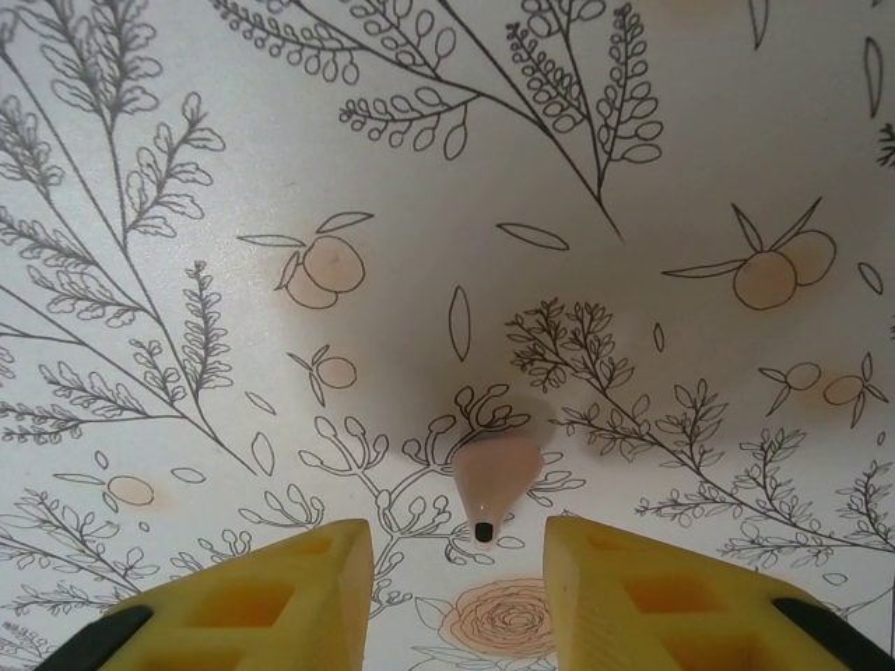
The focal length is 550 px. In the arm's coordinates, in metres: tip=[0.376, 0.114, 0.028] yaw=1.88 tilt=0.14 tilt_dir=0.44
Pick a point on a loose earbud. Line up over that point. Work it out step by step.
Loose earbud: pixel (495, 480)
Where the gripper would land: (456, 504)
Error right in the picture ≈ 0.007 m
Error up in the picture ≈ 0.003 m
Picture right, in the arm's axes = (cos(yaw), sin(yaw)) = (cos(1.88), sin(1.88)) = (-0.304, 0.953)
Picture up, in the arm's axes = (-sin(yaw), cos(yaw)) = (-0.953, -0.304)
Move = error right × picture right + error up × picture up = 0.007 × (-0.304, 0.953) + 0.003 × (-0.953, -0.304) = (-0.005, 0.006) m
Goal = tip + move = (0.376, 0.114) + (-0.005, 0.006) = (0.371, 0.120) m
Distance to move = √((-0.005)² + 0.006²) = 0.008 m
Lined up already (within 0.02 m)? 0.008 < 0.02, so yes
